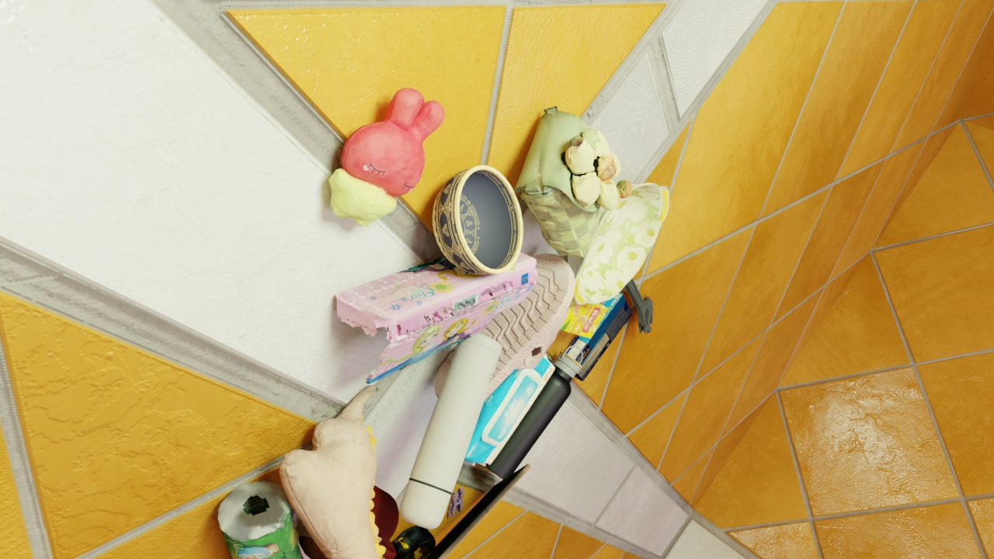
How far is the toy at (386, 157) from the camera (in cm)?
63.8
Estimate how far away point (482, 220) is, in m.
0.72
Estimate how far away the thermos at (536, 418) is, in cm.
110.5
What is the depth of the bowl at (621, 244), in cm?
101.1
